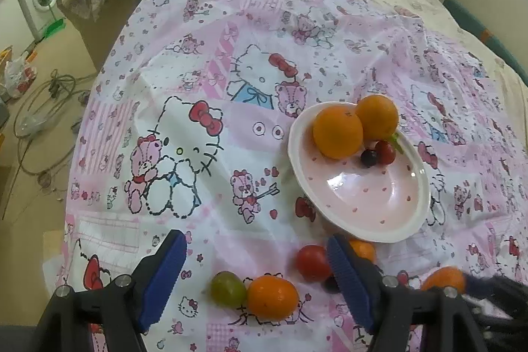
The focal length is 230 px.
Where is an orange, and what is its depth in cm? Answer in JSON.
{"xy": [336, 126], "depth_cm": 23.6}
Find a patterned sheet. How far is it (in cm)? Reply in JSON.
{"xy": [205, 79], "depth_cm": 26.7}
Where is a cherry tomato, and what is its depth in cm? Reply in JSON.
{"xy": [313, 266], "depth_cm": 19.1}
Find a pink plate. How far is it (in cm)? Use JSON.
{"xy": [379, 204], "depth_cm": 24.5}
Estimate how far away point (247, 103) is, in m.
0.27
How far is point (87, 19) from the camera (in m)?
0.42
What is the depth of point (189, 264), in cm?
18.3
